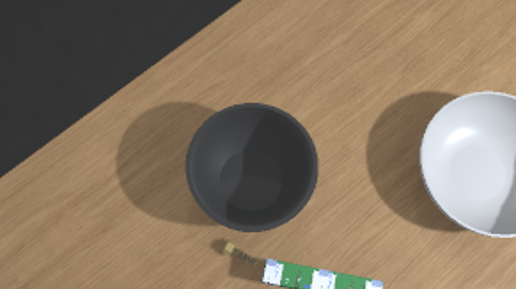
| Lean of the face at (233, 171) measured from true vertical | 89 degrees |
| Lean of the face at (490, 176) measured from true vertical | 90 degrees |
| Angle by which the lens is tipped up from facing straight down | 19 degrees |
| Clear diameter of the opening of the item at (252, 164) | 13.2 cm |
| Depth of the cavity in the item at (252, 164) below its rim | 6.5 cm |
